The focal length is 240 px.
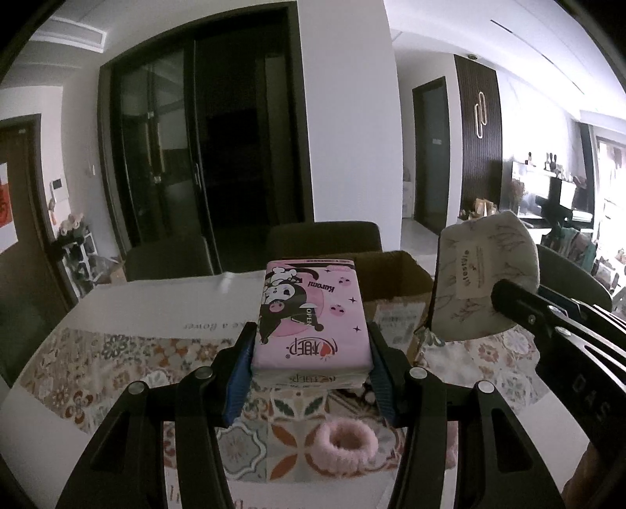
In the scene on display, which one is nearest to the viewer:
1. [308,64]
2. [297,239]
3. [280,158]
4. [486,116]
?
[297,239]

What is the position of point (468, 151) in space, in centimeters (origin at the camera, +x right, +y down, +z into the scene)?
(173.2, -125.6, 200.2)

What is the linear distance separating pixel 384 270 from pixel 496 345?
0.294 metres

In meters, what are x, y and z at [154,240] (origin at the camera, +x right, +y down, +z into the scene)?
(-1.246, -0.203, 1.635)

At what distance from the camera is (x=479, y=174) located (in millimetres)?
2112

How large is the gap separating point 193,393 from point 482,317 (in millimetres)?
158

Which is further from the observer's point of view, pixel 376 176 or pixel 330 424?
pixel 376 176

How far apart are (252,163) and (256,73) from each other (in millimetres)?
669

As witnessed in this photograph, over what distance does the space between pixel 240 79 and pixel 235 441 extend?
1.819 metres

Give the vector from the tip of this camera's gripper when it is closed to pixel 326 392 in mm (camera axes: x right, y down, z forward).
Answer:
(27, 164, 213)

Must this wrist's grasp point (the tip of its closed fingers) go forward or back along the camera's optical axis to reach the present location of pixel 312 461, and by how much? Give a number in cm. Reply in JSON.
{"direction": "forward", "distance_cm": 10.8}

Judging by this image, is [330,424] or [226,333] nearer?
[330,424]

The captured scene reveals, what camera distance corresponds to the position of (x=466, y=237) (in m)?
0.156

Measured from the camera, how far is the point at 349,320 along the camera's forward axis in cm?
10.8

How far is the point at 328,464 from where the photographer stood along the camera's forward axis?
0.213 m

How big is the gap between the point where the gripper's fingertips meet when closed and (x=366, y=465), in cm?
25.0

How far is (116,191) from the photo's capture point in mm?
1366

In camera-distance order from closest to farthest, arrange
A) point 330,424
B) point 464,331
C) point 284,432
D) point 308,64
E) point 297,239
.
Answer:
point 464,331 < point 330,424 < point 284,432 < point 297,239 < point 308,64

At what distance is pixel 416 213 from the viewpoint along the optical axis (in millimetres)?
3541

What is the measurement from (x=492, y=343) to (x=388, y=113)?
4.645ft

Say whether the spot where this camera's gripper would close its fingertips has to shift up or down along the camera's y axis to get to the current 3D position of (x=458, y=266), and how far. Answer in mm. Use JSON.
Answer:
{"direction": "up", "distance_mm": 35}

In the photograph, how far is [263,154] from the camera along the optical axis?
1.472 metres

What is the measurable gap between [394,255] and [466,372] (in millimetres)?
258

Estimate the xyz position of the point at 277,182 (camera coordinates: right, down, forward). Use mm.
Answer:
(-224, -571, 1558)

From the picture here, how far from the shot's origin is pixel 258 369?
0.093 meters

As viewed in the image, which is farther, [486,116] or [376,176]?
[486,116]

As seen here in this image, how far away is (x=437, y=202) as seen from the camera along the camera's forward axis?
2.905 m
